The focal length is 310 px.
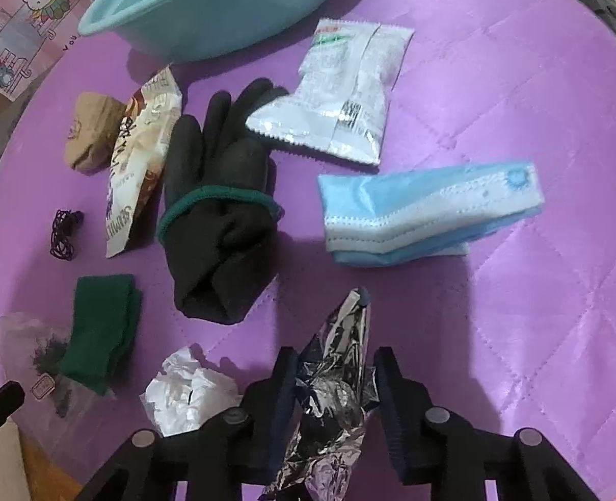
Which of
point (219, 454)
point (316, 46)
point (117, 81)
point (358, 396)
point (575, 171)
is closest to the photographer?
point (219, 454)

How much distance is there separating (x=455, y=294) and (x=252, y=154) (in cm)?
11.8

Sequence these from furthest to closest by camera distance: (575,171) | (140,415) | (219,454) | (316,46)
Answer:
(316,46) → (140,415) → (575,171) → (219,454)

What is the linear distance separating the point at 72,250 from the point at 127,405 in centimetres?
13.1

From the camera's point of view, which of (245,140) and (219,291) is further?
(245,140)

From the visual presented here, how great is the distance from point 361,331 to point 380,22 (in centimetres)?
23.5

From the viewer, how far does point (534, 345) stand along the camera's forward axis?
0.114m

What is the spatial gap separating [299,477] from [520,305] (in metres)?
0.122

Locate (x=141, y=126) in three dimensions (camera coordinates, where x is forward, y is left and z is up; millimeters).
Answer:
(204, 129, 97)

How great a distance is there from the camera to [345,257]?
0.125 meters

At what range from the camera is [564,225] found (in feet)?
0.406

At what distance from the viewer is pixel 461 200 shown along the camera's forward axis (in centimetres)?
9.5

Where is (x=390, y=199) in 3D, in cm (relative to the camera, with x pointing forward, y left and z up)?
(12.4, -3.3, 2.1)

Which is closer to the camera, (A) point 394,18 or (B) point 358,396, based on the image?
(B) point 358,396

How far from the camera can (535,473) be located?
0.043 m

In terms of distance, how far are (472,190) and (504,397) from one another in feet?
0.316

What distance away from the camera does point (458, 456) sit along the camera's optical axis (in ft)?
0.177

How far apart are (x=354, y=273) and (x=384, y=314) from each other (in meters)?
0.024

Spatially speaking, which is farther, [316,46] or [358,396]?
[316,46]

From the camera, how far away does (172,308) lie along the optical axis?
6.62 inches

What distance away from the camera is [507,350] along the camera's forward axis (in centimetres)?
11.7

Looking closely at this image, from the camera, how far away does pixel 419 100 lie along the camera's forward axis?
16.6 cm

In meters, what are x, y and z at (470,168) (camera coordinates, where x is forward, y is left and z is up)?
(0.097, -0.056, 0.030)
